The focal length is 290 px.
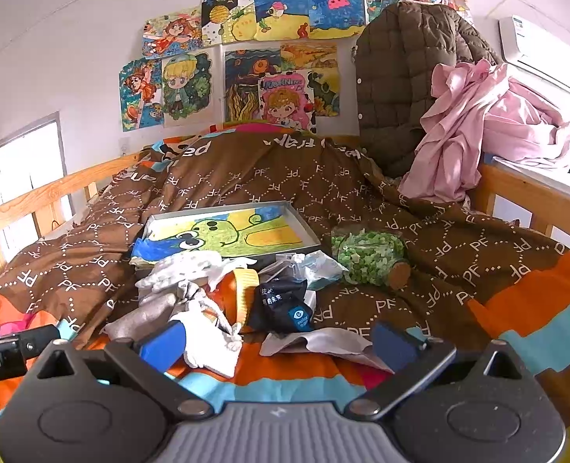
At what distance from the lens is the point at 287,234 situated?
26.42 inches

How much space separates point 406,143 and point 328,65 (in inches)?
25.02

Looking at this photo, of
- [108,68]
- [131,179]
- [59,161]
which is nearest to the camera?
[131,179]

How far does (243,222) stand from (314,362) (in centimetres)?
46.3

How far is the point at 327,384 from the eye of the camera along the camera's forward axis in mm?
280

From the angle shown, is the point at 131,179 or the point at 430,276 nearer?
the point at 430,276

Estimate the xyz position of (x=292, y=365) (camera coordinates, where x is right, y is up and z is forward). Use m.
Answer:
(0.010, -0.158, 0.320)

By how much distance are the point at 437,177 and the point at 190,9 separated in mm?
1357

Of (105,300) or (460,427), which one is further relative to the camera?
(105,300)

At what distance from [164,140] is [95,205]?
0.563 m

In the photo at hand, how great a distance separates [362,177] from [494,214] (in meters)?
0.403

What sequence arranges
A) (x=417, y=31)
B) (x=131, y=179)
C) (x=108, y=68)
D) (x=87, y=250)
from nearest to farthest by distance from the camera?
(x=87, y=250) < (x=417, y=31) < (x=131, y=179) < (x=108, y=68)

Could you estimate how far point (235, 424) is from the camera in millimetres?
48

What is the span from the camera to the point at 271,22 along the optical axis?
1113 millimetres

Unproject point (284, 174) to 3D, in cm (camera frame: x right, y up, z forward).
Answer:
(-0.3, 16.7, 84.8)

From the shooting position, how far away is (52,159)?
4.461 ft

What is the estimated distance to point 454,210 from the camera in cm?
47.5

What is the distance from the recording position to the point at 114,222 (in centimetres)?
61.9

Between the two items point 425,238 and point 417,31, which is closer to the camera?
point 425,238

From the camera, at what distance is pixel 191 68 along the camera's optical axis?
1.199 metres

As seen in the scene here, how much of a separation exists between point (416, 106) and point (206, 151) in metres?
0.679

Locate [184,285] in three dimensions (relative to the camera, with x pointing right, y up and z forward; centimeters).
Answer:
(-13.1, -6.9, 36.1)

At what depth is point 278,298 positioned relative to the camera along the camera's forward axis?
39.3cm
